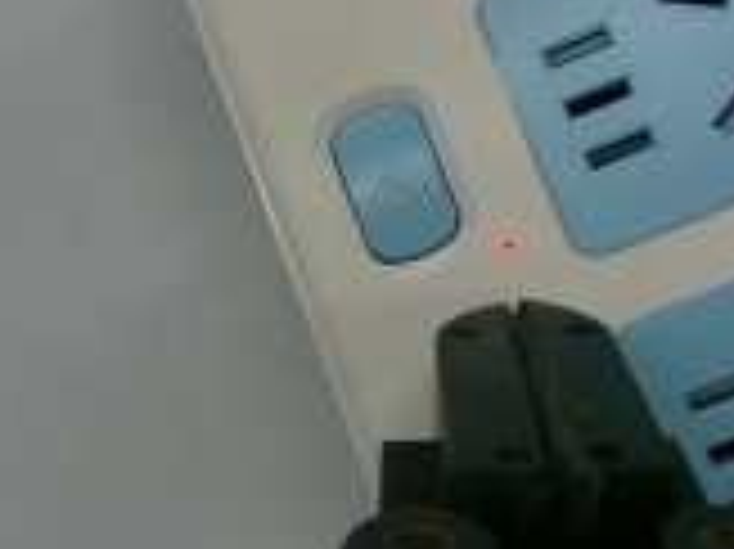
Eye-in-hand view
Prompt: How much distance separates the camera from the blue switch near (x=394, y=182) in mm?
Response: I'd estimate 116 millimetres.

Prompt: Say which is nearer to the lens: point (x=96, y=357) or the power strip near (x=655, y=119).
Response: The power strip near (x=655, y=119) is closest.

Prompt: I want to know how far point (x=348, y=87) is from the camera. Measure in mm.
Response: 118 millimetres.

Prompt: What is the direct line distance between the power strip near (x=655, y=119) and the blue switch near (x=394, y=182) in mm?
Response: Around 31 millimetres, point to point.

